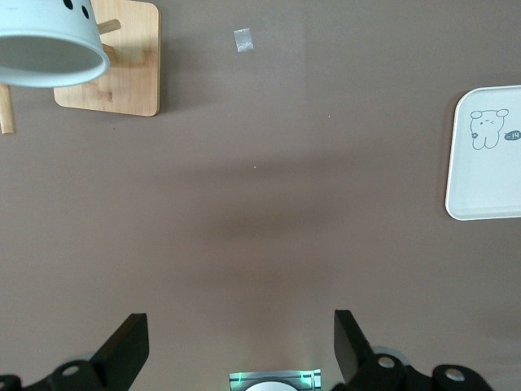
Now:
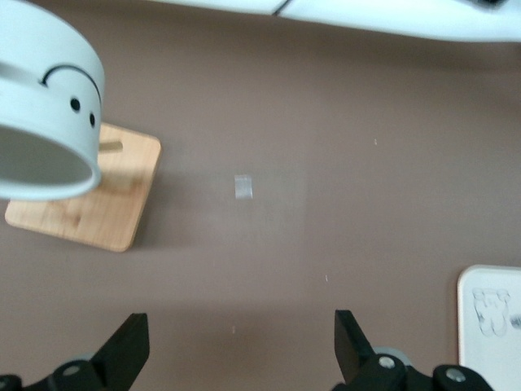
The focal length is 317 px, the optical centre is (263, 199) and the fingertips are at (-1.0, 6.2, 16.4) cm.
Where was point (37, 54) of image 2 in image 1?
out of view
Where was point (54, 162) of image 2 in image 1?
[69, 54]
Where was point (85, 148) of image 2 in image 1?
[88, 39]
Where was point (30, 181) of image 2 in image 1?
[58, 71]
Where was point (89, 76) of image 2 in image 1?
out of view
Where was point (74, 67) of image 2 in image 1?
out of view
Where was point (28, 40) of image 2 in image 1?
out of view
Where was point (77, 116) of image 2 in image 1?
[73, 12]
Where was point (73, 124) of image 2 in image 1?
[72, 20]
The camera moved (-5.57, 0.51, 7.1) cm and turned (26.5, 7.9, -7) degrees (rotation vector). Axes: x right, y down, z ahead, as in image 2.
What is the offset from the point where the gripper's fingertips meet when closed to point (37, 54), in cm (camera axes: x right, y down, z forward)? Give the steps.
In image 1: out of view, so can't triangulate
Depth ≈ 16.9 cm
Right of the camera ≈ -12.2 cm
Down from the camera ≈ -7.8 cm
From the fingertips = (right, down, depth) - fingertips = (-12.2, -7.8, 16.9) - (-1.0, 6.2, 16.4) = (-11.2, -14.0, 0.5) cm
Between the fingers? no
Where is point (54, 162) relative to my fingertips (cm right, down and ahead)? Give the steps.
In image 1: (69, 54)
Lens distortion: small, but the shift is too small to rely on once the turn is undone
Depth ≈ 21.8 cm
Right of the camera ≈ -14.6 cm
Down from the camera ≈ -2.6 cm
From the fingertips = (right, down, depth) - fingertips = (-14.6, -2.6, 21.8) - (-1.0, 6.2, 16.4) = (-13.6, -8.8, 5.4) cm
Between the fingers? no
